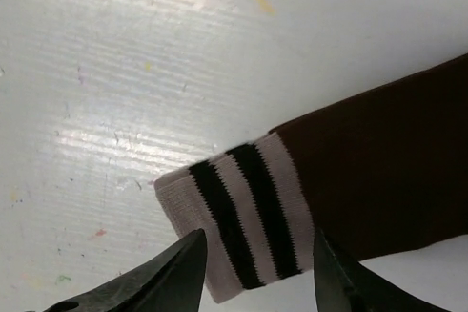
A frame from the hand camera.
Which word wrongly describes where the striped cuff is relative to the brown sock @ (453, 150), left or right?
right
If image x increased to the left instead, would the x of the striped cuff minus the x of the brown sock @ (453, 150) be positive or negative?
positive
